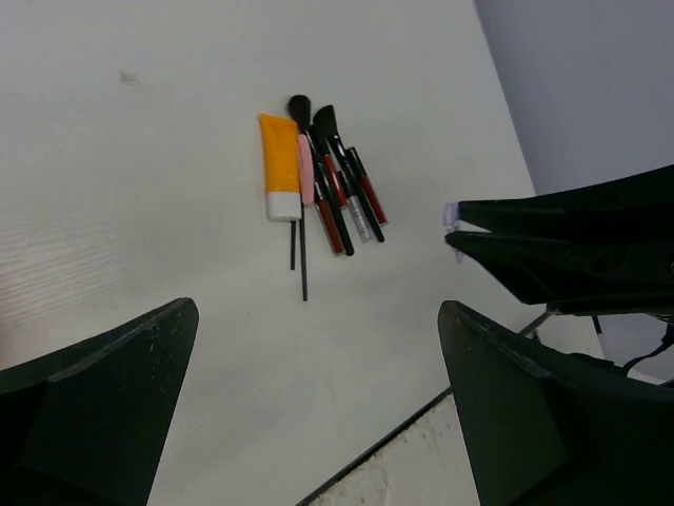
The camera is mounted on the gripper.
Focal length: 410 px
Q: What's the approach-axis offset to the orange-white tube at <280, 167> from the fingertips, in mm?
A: 264 millimeters.
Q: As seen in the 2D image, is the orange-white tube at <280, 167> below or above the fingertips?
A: In the 2D image, the orange-white tube at <280, 167> is above the fingertips.
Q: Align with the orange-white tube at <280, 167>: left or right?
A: It's left for the orange-white tube at <280, 167>.
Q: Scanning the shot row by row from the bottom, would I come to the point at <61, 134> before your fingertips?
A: No.
